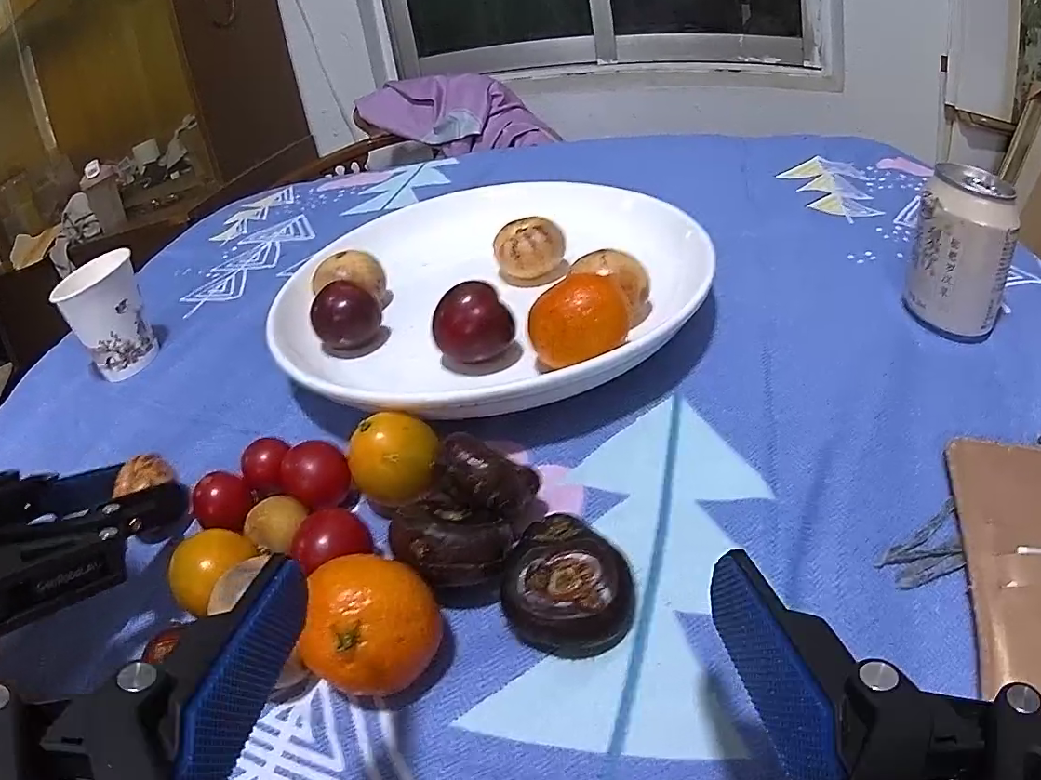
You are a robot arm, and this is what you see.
How wide is the dark fruit at (473, 326) from the gripper's point of view, in centimetres? Roughly is fine.
Answer:
roughly 4 cm
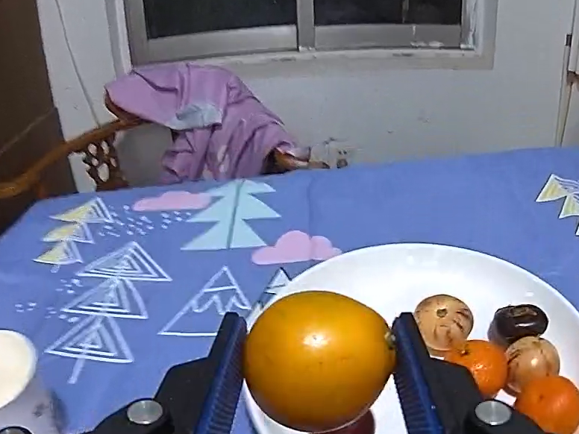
How wide is the yellow fruit at (317, 349) from the gripper's point of view, in centimetres? Roughly is fine.
Answer:
roughly 3 cm
